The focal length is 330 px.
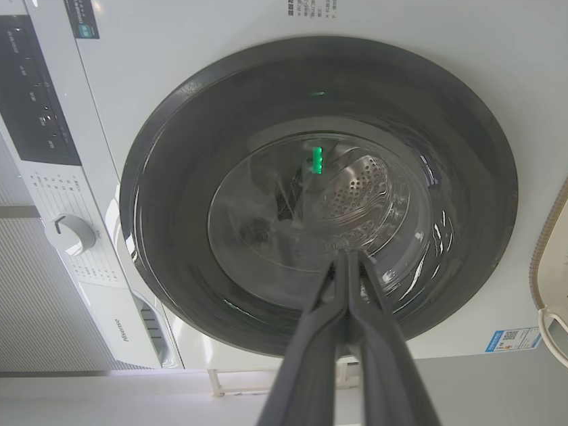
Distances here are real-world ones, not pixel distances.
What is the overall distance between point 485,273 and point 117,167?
1.633 feet

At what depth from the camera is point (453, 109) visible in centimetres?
31.8

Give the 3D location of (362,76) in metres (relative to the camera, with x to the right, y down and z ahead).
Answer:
(0.073, -0.127, 0.310)

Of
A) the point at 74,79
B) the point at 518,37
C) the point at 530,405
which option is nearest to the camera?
the point at 518,37

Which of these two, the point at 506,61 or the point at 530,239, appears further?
the point at 530,239

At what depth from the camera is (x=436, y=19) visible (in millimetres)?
321

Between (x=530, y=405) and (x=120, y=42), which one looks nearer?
(x=120, y=42)

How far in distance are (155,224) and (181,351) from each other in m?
0.30

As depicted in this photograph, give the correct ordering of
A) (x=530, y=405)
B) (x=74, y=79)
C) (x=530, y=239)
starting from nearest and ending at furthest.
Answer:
(x=74, y=79) < (x=530, y=239) < (x=530, y=405)

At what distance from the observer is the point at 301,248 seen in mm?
504

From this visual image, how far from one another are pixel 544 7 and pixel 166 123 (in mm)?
397

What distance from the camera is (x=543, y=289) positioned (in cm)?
44.3

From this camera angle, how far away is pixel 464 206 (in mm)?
385

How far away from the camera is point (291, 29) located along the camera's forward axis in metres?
0.34

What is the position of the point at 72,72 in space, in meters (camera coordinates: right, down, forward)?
(-0.216, -0.144, 0.380)

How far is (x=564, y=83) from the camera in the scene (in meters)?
0.34

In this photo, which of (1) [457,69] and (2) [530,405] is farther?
(2) [530,405]

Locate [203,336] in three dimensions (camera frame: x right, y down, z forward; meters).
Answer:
(-0.136, 0.210, 0.577)

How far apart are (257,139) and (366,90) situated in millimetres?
125

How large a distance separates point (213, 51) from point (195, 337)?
0.45 meters

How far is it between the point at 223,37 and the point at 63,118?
204 mm

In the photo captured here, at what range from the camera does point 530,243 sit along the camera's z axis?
0.45 meters

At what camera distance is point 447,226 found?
1.353ft
